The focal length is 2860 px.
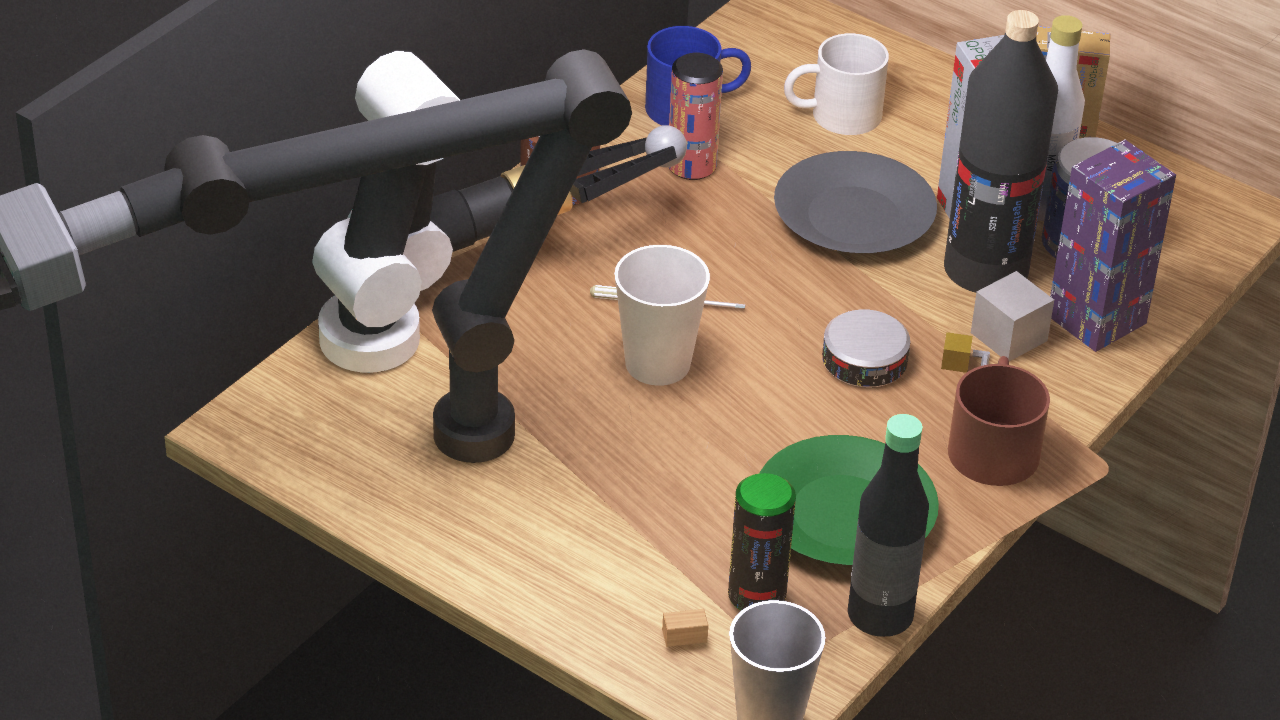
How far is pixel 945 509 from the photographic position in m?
2.685

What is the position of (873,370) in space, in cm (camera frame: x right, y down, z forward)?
(22.8, 1.0, 278.7)

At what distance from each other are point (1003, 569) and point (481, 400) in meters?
1.030

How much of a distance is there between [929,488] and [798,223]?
41.0 centimetres

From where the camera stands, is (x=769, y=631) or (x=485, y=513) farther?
(x=485, y=513)

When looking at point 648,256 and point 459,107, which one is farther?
point 648,256

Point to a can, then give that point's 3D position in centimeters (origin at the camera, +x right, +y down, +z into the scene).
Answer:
[866, 348], at (22.2, -1.1, 279.8)

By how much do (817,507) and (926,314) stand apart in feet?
1.020

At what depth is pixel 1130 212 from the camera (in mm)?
2748

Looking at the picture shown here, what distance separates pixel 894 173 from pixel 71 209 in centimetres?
97.1

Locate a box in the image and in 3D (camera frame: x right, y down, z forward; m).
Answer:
(1110, 244), at (0.456, -0.112, 2.770)

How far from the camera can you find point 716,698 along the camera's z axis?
2.501 m

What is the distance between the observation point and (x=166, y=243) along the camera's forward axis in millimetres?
2801

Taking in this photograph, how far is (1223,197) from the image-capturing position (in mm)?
3051

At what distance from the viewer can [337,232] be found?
108.79 inches

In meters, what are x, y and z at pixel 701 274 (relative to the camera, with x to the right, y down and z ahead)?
(0.060, -0.083, 2.767)

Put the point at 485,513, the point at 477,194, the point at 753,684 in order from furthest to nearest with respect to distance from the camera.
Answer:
the point at 477,194 → the point at 485,513 → the point at 753,684

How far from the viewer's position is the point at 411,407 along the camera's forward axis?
2766mm

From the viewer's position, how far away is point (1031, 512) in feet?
8.810
